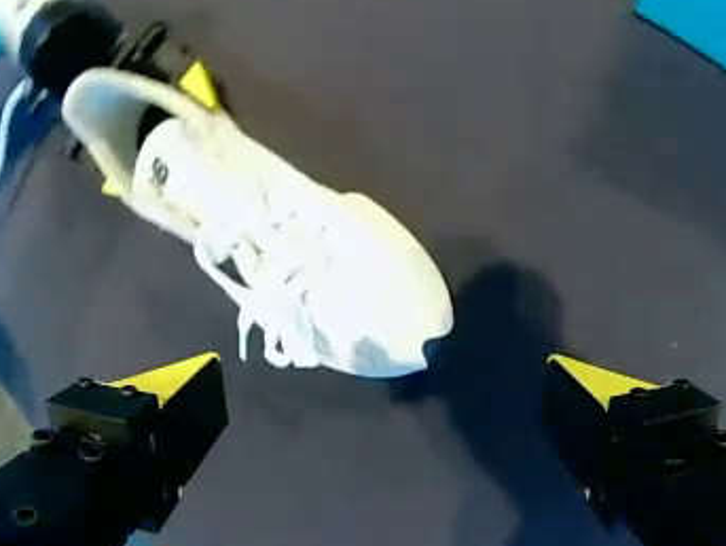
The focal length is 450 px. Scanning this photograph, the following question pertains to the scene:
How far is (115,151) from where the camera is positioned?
0.895 ft

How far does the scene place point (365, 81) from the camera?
1.019 ft

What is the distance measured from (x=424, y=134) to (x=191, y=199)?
16.6cm

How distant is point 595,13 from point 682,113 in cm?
10.6

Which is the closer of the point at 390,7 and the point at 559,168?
the point at 559,168

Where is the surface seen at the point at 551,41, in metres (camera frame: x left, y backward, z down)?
(-0.143, -0.282, -0.171)

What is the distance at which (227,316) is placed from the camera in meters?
0.330

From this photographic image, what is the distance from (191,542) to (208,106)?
38.2 centimetres

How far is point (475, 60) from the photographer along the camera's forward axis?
0.965ft

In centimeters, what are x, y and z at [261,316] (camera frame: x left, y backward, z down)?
(5.6, -24.2, 2.5)

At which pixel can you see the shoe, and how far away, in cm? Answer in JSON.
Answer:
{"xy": [291, 244], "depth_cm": 23.6}

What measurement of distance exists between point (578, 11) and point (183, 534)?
1.861ft

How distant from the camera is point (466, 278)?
29.6 cm

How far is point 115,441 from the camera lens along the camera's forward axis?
7.2 centimetres

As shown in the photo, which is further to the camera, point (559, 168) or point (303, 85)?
point (303, 85)

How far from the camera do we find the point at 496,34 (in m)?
0.291

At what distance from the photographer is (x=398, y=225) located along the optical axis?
0.294 m

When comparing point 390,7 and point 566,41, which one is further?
point 390,7
